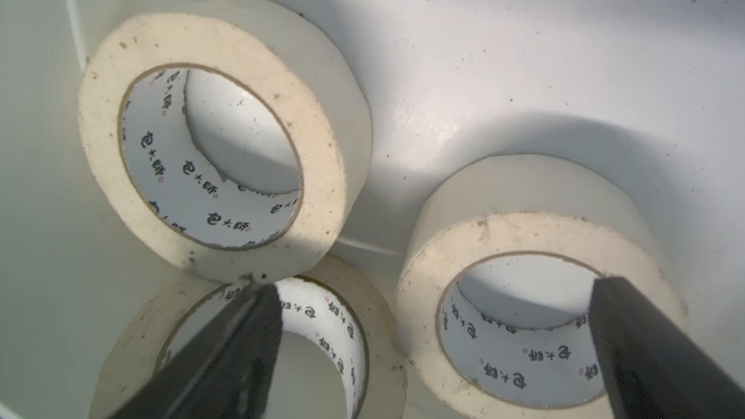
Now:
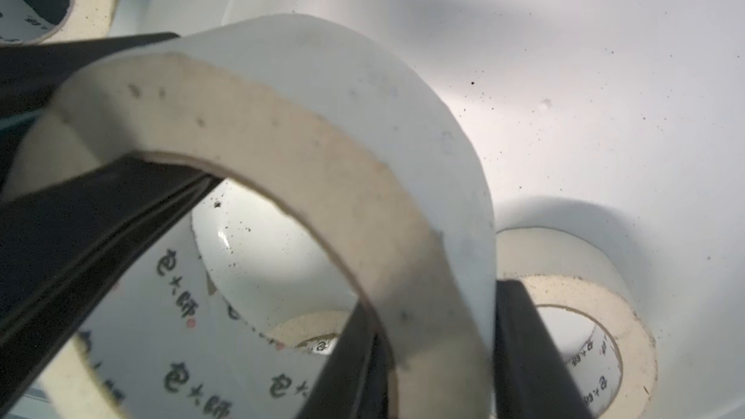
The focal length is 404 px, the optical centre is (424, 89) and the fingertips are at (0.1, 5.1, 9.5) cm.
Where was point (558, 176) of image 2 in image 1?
[564, 86]
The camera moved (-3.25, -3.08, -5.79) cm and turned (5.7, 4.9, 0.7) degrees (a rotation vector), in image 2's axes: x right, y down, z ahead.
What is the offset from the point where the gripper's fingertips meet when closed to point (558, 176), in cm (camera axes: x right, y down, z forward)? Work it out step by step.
In image 1: (564, 86)
Lens distortion: small, but non-square pixels can throw off triangulation
Depth ≈ 22.7 cm
Right of the camera ≈ 7.5 cm
Down from the camera ≈ 4.6 cm
Offset = (right, down, depth) - fingertips = (7.5, 4.6, 22.7) - (0.1, 5.1, 9.5) = (7.4, -0.5, 13.2) cm
Between the fingers? no
